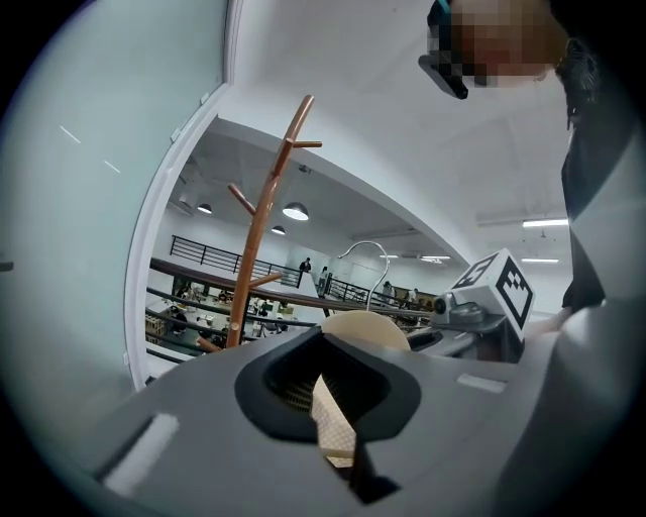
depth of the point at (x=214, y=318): 6.29 m
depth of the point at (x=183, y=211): 5.04 m
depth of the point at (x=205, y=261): 5.90 m
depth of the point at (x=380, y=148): 1.59 m
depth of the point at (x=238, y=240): 6.43 m
